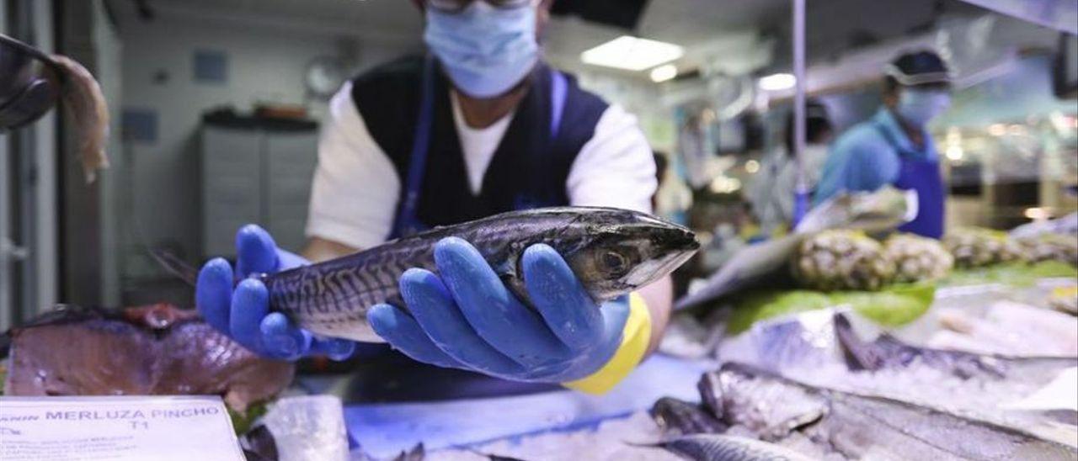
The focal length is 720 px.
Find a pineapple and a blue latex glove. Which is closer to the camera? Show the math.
Pineapple: pixel (842, 262), depth ≈ 111.5 cm
Blue latex glove: pixel (503, 319), depth ≈ 55.4 cm
Compare the depths: 55.4 < 111.5
Answer: blue latex glove
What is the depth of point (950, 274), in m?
1.17
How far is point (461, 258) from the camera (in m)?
0.52
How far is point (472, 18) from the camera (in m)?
0.89
